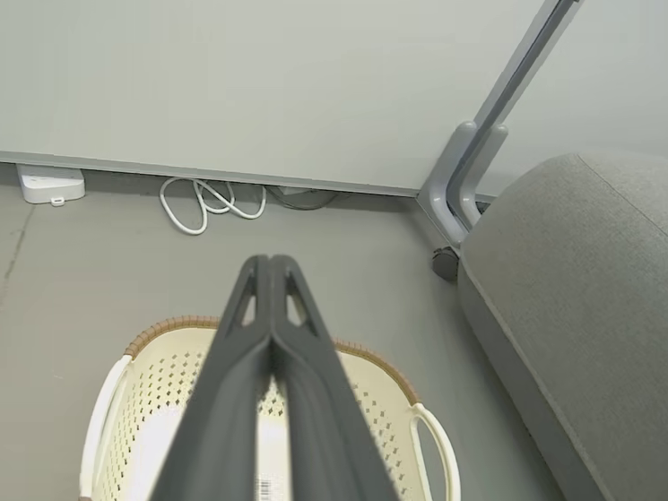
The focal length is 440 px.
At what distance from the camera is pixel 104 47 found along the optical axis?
55.1cm

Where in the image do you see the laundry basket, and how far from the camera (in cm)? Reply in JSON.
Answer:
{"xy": [167, 326], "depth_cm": 40.9}

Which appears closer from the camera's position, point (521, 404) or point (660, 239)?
point (660, 239)

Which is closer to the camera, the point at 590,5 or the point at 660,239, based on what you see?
the point at 660,239

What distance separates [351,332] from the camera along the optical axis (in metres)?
0.694

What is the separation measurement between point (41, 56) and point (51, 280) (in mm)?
306

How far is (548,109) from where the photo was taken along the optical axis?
87.5 cm

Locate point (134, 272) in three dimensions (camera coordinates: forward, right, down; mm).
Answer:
(633, -301, 33)

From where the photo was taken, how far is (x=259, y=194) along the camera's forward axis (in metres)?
0.865

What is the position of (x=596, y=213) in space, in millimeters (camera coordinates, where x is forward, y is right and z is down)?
(537, 303, -43)

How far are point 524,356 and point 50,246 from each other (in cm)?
68.3

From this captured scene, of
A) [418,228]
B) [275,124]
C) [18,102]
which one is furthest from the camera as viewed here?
[418,228]

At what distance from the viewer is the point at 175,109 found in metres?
0.644

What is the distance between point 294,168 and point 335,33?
240 mm

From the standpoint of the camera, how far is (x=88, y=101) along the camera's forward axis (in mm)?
594

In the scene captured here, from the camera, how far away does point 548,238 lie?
58.0 cm

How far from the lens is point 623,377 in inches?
18.77

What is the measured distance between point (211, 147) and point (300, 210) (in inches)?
9.43
